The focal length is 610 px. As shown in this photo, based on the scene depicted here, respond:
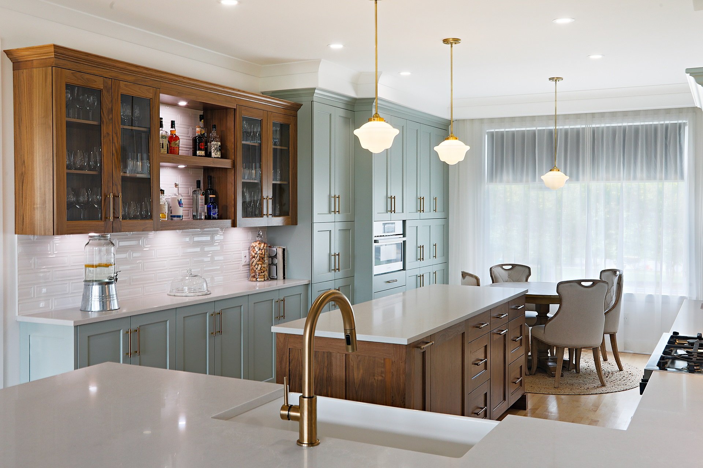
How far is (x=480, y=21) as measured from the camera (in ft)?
13.1

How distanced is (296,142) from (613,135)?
11.8 feet

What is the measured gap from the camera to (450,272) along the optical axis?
24.5ft

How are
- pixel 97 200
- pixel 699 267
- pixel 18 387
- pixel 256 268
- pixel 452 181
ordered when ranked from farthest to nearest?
pixel 452 181, pixel 699 267, pixel 256 268, pixel 97 200, pixel 18 387

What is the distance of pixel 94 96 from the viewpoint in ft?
11.6

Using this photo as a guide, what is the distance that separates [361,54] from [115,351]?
289 centimetres

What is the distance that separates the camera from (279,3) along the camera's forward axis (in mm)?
3604

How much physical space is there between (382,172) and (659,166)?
298 centimetres

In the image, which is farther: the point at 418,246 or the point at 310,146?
the point at 418,246

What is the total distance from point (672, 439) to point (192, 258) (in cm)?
384

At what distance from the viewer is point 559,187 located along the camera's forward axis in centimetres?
578

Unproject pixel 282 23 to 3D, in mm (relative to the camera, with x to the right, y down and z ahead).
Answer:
(-454, -1380, 4020)

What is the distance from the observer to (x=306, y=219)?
5.24 metres

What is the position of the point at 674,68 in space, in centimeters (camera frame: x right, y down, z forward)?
(282, -144, 536)

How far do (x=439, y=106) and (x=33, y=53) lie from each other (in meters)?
4.67

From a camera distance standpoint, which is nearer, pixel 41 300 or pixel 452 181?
pixel 41 300

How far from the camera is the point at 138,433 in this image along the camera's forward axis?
1451 mm

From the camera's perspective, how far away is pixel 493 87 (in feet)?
20.7

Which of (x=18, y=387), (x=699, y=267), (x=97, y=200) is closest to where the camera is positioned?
(x=18, y=387)

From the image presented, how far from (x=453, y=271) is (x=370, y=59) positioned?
3230 mm

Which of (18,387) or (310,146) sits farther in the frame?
(310,146)

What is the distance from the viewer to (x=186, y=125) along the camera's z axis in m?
4.58

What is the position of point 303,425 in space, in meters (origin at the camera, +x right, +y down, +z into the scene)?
(-0.11, 0.42, 1.35)
